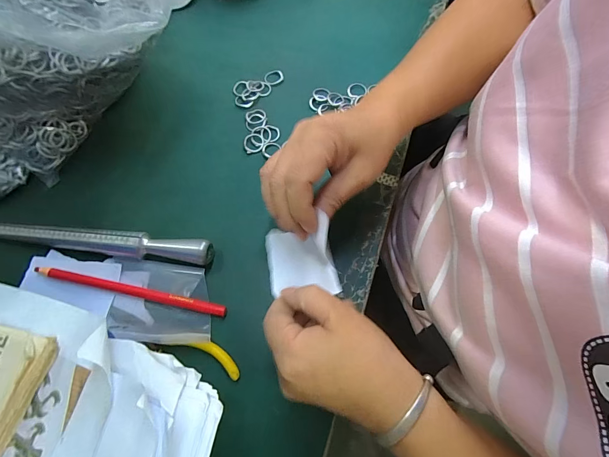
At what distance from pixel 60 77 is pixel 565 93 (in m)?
0.372

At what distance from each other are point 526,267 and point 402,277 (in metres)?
0.183

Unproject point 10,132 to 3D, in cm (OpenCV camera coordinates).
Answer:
(-27.8, -9.1, 30.5)

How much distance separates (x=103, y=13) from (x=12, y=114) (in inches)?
4.98

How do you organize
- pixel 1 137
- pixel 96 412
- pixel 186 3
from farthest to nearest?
pixel 186 3, pixel 1 137, pixel 96 412

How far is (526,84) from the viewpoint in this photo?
0.199 m

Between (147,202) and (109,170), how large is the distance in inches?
2.35

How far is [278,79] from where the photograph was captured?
380mm

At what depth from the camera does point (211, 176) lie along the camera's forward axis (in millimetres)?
334

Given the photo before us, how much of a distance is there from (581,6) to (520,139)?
0.069 meters

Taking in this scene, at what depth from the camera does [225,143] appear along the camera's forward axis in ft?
1.143

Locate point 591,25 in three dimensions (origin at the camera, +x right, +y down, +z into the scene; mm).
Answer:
(146, -103, 164)

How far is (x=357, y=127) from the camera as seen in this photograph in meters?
0.223

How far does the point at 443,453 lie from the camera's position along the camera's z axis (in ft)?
0.598

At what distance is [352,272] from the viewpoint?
28.9 cm

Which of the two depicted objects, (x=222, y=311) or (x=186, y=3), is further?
(x=186, y=3)

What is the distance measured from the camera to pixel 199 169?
0.335 meters

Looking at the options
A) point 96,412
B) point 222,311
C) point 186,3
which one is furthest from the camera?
point 186,3

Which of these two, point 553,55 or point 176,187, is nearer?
point 553,55

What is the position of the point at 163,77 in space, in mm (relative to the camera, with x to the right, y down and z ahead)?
(-163, -174, 372)

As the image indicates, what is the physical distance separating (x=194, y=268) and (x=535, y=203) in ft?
0.835

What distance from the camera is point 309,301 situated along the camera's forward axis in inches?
8.67

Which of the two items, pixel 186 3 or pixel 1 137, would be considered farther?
pixel 186 3
